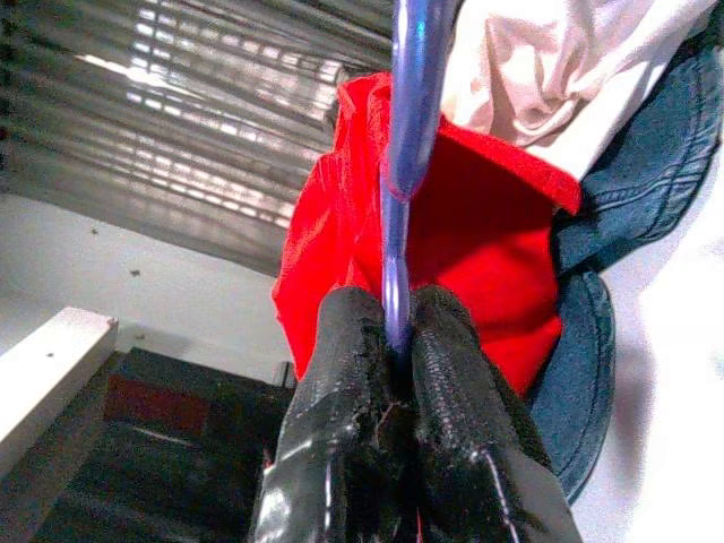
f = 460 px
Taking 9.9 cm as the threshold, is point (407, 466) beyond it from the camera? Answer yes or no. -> no
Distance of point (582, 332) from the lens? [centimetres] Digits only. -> 22.6
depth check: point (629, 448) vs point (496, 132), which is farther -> point (496, 132)
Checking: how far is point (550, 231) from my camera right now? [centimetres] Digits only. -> 25.1
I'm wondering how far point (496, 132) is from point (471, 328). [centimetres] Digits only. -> 22.3
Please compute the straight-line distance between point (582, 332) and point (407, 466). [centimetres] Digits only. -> 19.3
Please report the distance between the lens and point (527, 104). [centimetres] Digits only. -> 25.2
